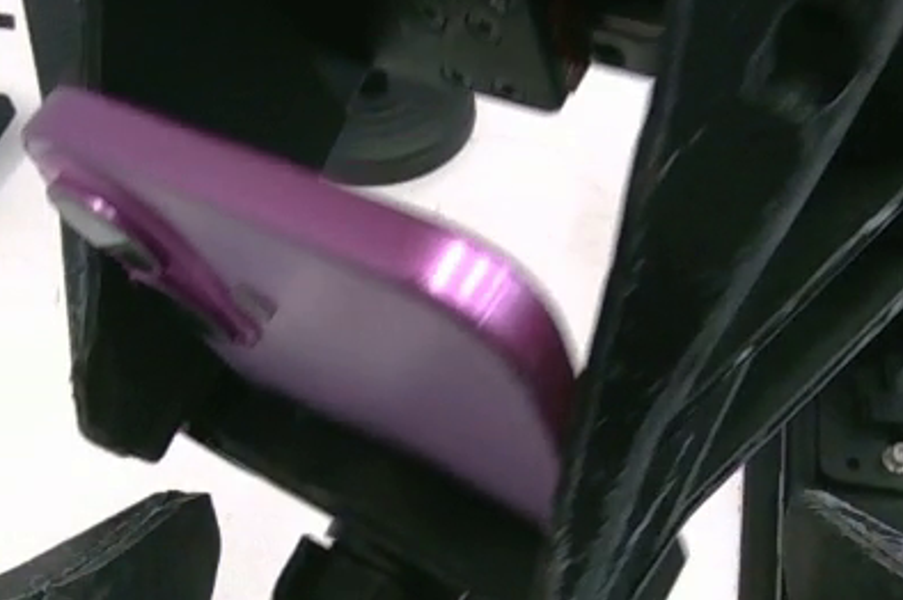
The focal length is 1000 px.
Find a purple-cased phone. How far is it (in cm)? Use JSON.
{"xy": [374, 314], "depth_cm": 10.1}
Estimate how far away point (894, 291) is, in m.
0.131
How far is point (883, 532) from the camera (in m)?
0.121
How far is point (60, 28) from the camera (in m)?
0.127
